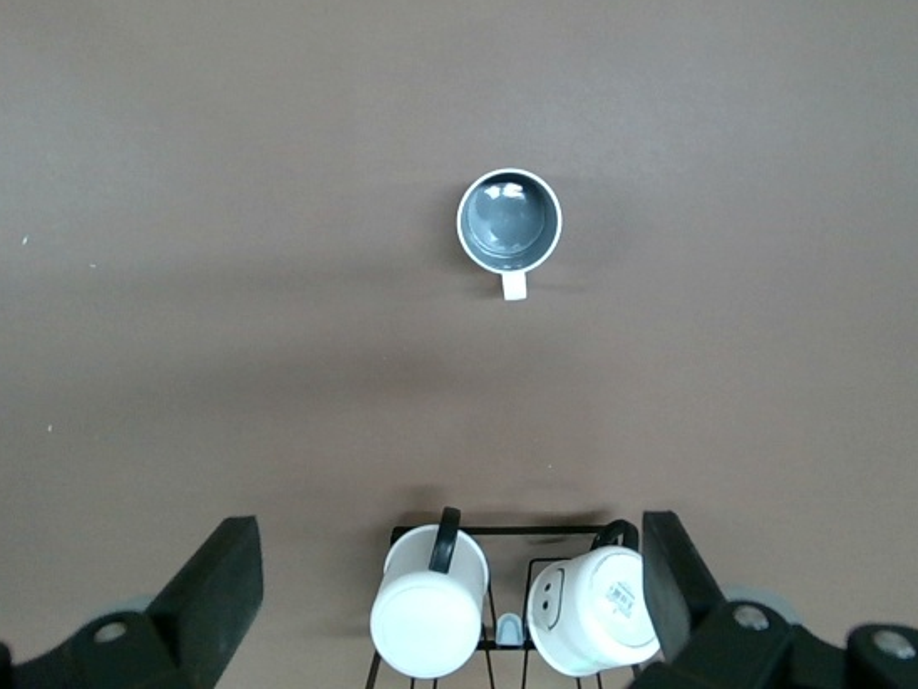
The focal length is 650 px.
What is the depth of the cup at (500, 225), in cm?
60.5
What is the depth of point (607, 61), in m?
0.58
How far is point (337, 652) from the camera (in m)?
0.69
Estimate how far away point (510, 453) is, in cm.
64.6
